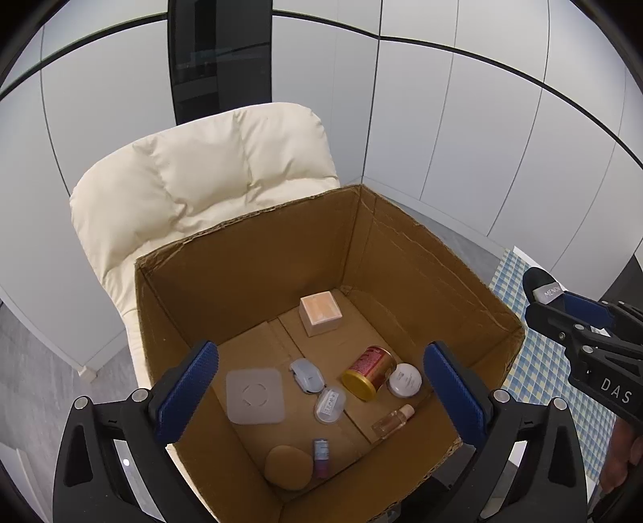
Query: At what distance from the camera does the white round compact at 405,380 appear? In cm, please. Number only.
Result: 33.3
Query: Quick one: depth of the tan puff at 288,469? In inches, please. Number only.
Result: 9.4
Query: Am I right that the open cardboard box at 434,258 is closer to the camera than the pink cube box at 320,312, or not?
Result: Yes
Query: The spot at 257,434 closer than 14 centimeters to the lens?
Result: No
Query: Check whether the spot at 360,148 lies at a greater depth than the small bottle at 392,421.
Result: Yes
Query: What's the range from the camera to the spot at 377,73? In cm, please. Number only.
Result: 103.5
